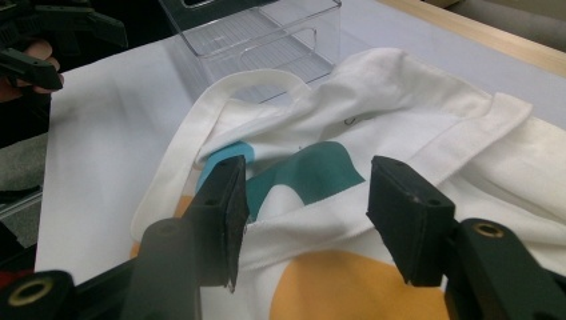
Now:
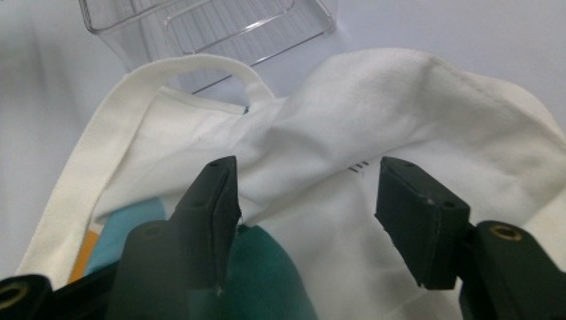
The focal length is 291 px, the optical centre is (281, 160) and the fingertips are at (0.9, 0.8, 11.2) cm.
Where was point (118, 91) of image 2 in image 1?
[209, 91]
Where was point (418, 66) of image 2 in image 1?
[396, 54]
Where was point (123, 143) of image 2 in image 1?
[211, 123]
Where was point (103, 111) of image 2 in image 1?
[200, 102]
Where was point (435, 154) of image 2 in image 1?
[415, 113]
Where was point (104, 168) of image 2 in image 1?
[201, 134]
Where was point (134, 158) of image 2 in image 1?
[216, 133]
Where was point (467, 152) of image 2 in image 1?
[435, 110]
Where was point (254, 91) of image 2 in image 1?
[297, 90]
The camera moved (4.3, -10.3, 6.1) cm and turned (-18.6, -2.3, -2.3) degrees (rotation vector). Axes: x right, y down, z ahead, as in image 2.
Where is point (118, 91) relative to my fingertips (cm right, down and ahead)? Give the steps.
In image 1: (209, 91)
Lens distortion: small
Without the rotation = (209, 91) rotated by (18.6, 2.3, 2.3) degrees = (217, -23)
Parallax in y = -23 - 91 = -114 px
Pixels from centre = -23 - 160 = -183 px
Depth = (focal length · move down - pixels from centre · move ahead) / parallax = (291 · (-10.3) - (-183) · 6.1) / (-114) = (-2997.3 - (-1116.3)) / (-114) = -1881 / (-114) = 16.5 cm
Right of the camera ≈ -9.4 cm
Down from the camera ≈ -4.0 cm
From the fingertips = (right, down, depth) - fingertips = (-9.4, -4.0, 16.5) - (0.9, 0.8, 11.2) = (-10.3, -4.8, 5.3) cm
Between the fingers? no
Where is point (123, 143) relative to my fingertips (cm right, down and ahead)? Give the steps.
In image 1: (211, 123)
Lens distortion: small
Without the rotation = (211, 123) rotated by (18.6, 2.3, 2.3) degrees = (220, 17)
Parallax in y = 17 - 143 = -126 px
Pixels from centre = 17 - 160 = -143 px
Depth = (focal length · move down - pixels from centre · move ahead) / parallax = (291 · (-10.3) - (-143) · 6.1) / (-126) = (-2997.3 - (-872.3)) / (-126) = -2125 / (-126) = 16.9 cm
Right of the camera = (x - centre x) · depth / focal length = (123 - 281) · 16.9 / 291 = -9.2 cm
Down from the camera = (y - centre y) · depth / focal length = (143 - 160) · 16.9 / 291 = -1.0 cm
From the fingertips = (right, down, depth) - fingertips = (-9.2, -1.0, 16.9) - (0.9, 0.8, 11.2) = (-10.1, -1.8, 5.7) cm
Between the fingers? no
